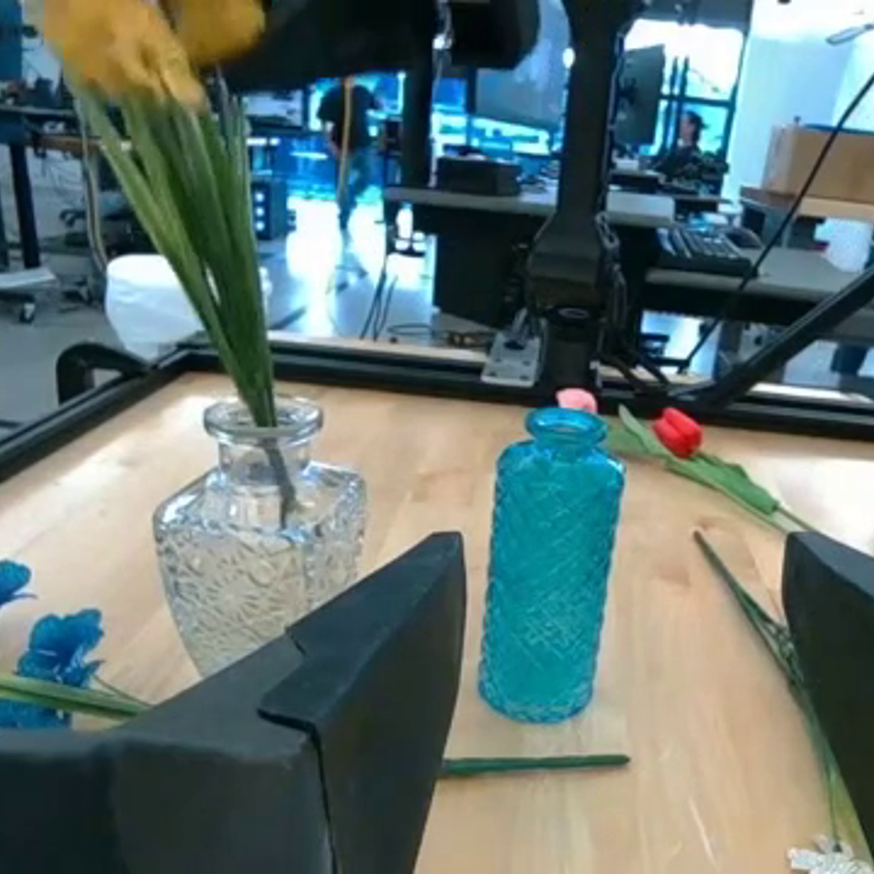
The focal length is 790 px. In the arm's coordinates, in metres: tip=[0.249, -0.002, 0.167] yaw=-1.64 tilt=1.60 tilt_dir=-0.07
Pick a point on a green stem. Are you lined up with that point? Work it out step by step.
Green stem: pixel (562, 763)
Going straight down, the gripper lands: below the image
Offset right in the image ~ 0.009 m
Offset up in the image ~ 0.168 m
Image right, in the arm's axes = (cos(yaw), sin(yaw)) = (cos(-1.64), sin(-1.64)) = (-0.069, -0.998)
Image up, in the arm's axes = (-sin(yaw), cos(yaw)) = (0.998, -0.069)
Move = offset right * image right + offset up * image up = 0.009 * (-0.069, -0.998) + 0.168 * (0.998, -0.069) = (0.167, -0.021) m
New position = tip + move = (0.249, -0.002) + (0.167, -0.021) = (0.416, -0.023) m
Length of the move = sqrt(0.167**2 + (-0.021)**2) = 0.168 m
Lined up (within 0.02 m)? 0.168 >= 0.02, so no
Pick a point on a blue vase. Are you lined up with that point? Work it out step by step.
Blue vase: pixel (557, 474)
Going straight down, the gripper lands: below the image
Offset right in the image ~ -0.003 m
Offset up in the image ~ 0.192 m
Image right, in the arm's axes = (cos(yaw), sin(yaw)) = (cos(-1.64), sin(-1.64)) = (-0.069, -0.998)
Image up, in the arm's axes = (-sin(yaw), cos(yaw)) = (0.998, -0.069)
Move = offset right * image right + offset up * image up = -0.003 * (-0.069, -0.998) + 0.192 * (0.998, -0.069) = (0.192, -0.010) m
New position = tip + move = (0.249, -0.002) + (0.192, -0.010) = (0.441, -0.012) m
Length of the move = sqrt(0.192**2 + (-0.010)**2) = 0.192 m
Lined up (within 0.02 m)? 0.192 >= 0.02, so no
